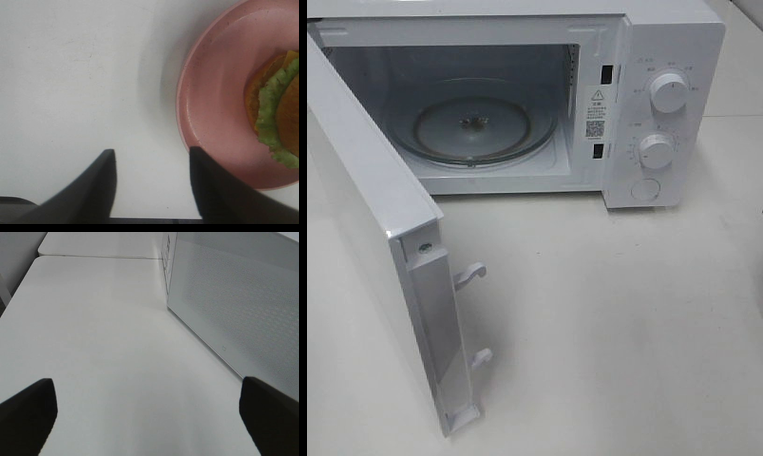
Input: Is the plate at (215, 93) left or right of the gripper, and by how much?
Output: 61 mm right to line up with the plate at (215, 93).
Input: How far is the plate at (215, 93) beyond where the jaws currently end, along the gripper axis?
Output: Around 144 mm forward.
